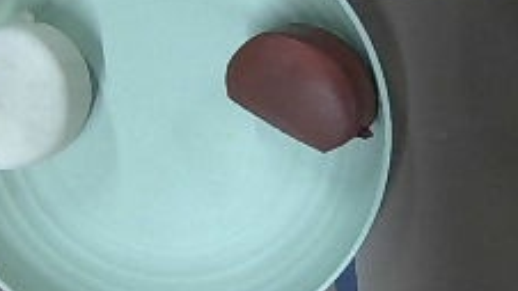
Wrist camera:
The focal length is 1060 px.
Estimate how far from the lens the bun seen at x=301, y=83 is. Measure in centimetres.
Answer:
Depth: 44.1 centimetres.
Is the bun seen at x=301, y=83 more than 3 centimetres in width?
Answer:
yes
